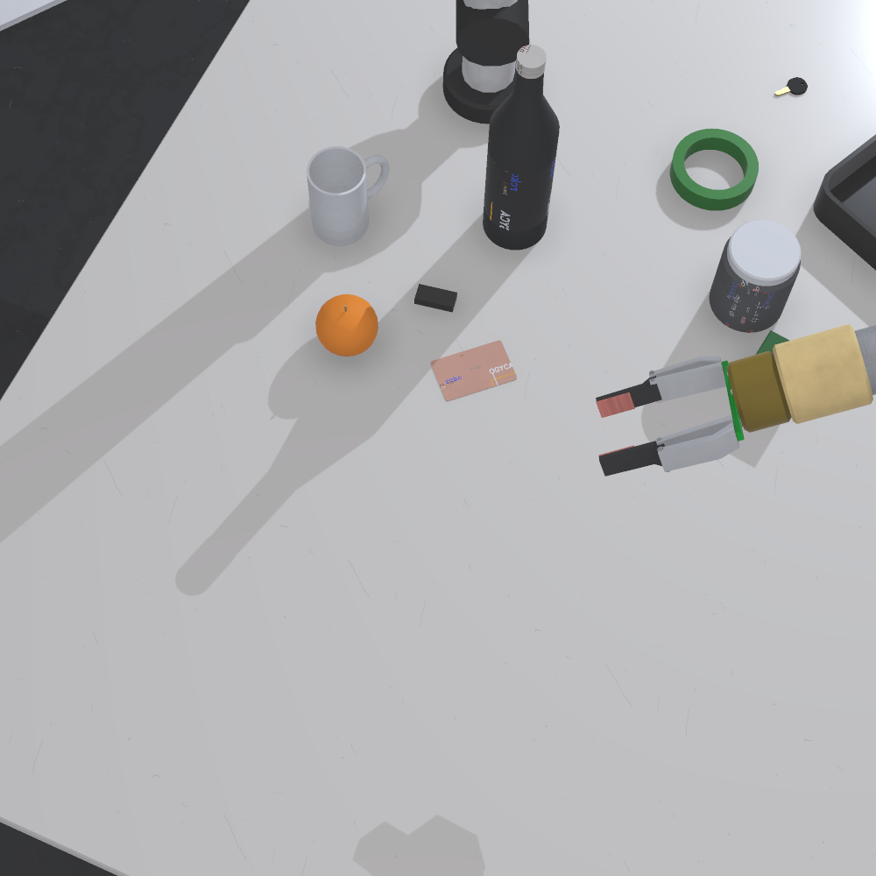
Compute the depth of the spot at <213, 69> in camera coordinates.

~6.4 ft.

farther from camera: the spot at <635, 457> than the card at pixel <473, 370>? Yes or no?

No.

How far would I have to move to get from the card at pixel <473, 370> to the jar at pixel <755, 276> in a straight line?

~1.1 ft.

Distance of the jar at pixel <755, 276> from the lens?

~5.6 ft.

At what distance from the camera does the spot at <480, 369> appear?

~5.8 ft.

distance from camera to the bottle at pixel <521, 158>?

~5.5 ft.

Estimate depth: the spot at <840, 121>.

~6.3 ft.

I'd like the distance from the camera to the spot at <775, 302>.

~5.7 ft.

